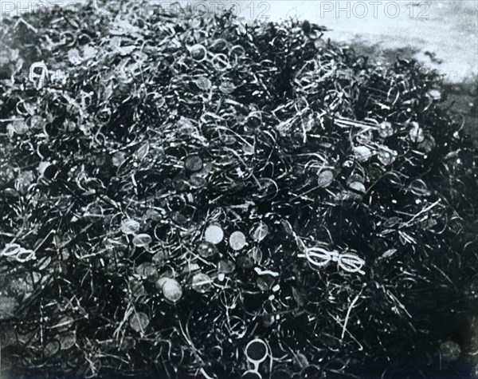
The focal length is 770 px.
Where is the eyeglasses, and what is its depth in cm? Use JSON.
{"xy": [333, 256], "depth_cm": 145.5}
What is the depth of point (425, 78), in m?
1.507
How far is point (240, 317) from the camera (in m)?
1.447
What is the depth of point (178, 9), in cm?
150.2
